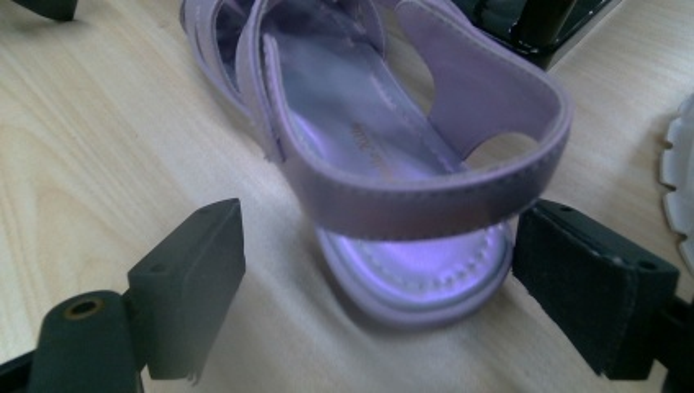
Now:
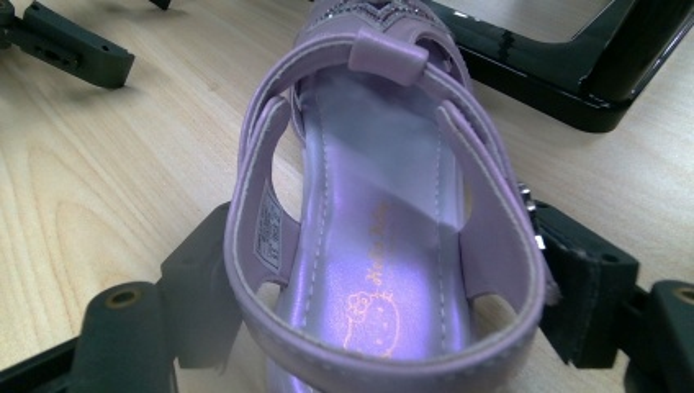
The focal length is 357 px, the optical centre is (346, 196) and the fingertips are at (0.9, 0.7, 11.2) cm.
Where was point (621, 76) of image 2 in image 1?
[543, 22]
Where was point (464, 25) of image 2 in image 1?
out of view
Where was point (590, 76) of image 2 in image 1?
[518, 23]
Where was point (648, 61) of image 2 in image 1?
[567, 6]
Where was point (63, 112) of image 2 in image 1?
[9, 42]
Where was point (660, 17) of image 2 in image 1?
out of view
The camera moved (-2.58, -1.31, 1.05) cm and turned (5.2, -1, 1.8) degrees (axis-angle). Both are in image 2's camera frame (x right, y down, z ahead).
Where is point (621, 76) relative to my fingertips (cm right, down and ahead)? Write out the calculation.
In image 1: (543, 22)
Lens distortion: small
Without the rotation = (543, 22) rotated by (-5.2, 1, -1.8) degrees = (538, 53)
Disparity in x = 538 - 621 = -83 px
Pixels from centre = 538 - 346 = 192 px
Depth = (focal length · move right - pixels from centre · move ahead) / disparity = (357 · (-2.58) - 192 · 1.05) / (-83) = (-921.06 - 201.6) / (-83) = -1122.66 / (-83) = 13.5 cm
Right of the camera = (x - centre x) · depth / focal length = (621 - 346) · 13.5 / 357 = 10.4 cm
Down from the camera = (y - centre y) · depth / focal length = (76 - 196) · 13.5 / 357 = -4.5 cm
From the fingertips = (right, down, depth) - fingertips = (10.4, -4.5, 13.5) - (0.9, 0.7, 11.2) = (9.5, -5.2, 2.3) cm
If I closed now, would that point be between the fingertips? no
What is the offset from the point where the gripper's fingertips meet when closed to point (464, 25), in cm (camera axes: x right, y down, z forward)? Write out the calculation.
In image 1: out of view, so can't triangulate
Depth by eye ≈ 17.8 cm
Right of the camera = (x - centre x) · depth / focal length = (464 - 346) · 17.8 / 357 = 5.9 cm
Down from the camera = (y - centre y) · depth / focal length = (25 - 196) · 17.8 / 357 = -8.5 cm
From the fingertips = (right, down, depth) - fingertips = (5.9, -8.5, 17.8) - (0.9, 0.7, 11.2) = (5.0, -9.2, 6.6) cm
If I closed now, would that point be between the fingertips? no
